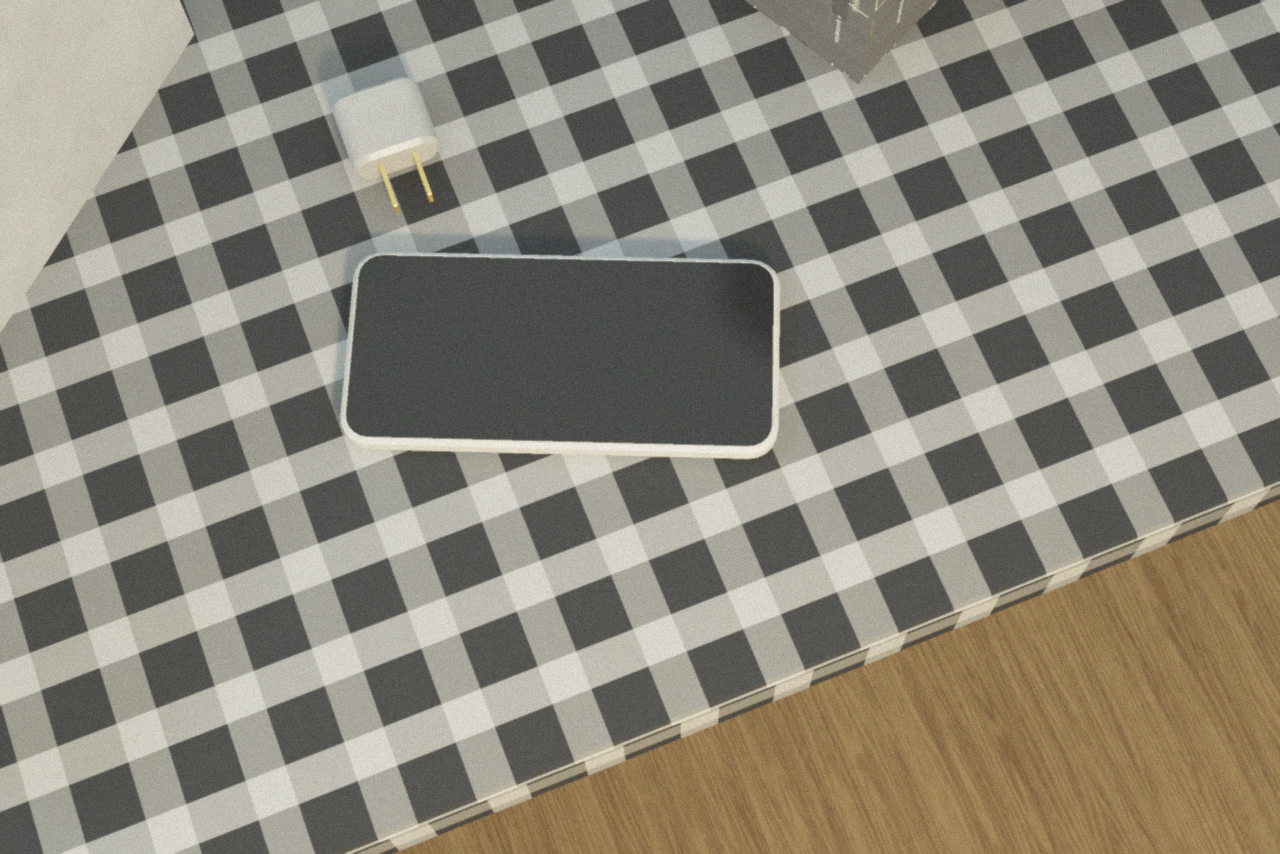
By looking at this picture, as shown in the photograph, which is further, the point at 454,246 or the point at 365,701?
the point at 454,246

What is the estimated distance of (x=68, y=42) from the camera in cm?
66.2

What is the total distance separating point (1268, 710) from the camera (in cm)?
143.4

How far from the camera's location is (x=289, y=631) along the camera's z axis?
26.02 inches

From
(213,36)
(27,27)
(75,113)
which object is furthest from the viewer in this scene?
(213,36)

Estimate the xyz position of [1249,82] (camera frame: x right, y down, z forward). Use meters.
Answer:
(0.222, -0.125, 0.725)

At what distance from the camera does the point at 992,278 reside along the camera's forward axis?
70.0 cm

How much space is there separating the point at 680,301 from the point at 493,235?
73 millimetres

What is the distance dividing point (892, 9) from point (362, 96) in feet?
0.626

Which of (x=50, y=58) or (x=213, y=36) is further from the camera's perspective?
(x=213, y=36)

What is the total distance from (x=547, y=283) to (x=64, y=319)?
171mm

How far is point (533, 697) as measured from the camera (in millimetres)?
651

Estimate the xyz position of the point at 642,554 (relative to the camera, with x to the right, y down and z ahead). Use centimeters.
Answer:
(0.1, 4.3, 66.7)

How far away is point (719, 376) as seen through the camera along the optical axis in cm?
68.0

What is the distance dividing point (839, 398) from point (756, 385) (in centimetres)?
3.0

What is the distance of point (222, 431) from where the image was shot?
686 millimetres

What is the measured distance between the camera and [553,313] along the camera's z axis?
2.264ft

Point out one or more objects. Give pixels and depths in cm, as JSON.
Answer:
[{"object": "plug", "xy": [387, 131], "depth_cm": 70.7}]
